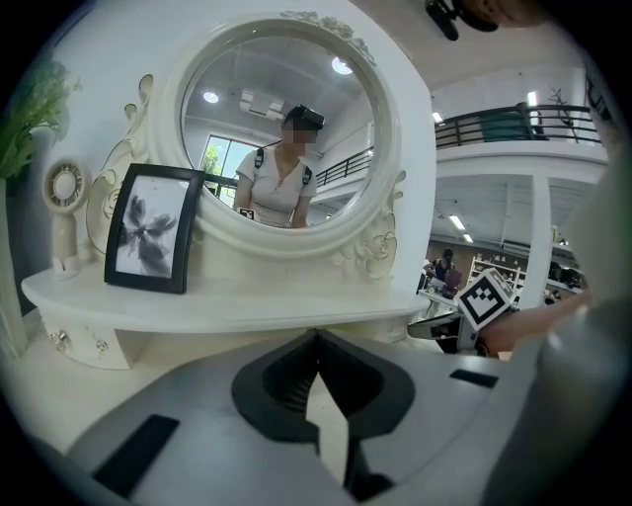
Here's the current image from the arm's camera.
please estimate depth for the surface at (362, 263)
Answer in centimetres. ~34 centimetres
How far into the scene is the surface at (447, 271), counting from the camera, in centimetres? ~193 centimetres
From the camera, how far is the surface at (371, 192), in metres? ~0.31 metres
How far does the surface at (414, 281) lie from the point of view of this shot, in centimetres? ~57 centimetres
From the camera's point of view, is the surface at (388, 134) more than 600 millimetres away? no
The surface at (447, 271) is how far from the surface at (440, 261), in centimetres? ~20 centimetres
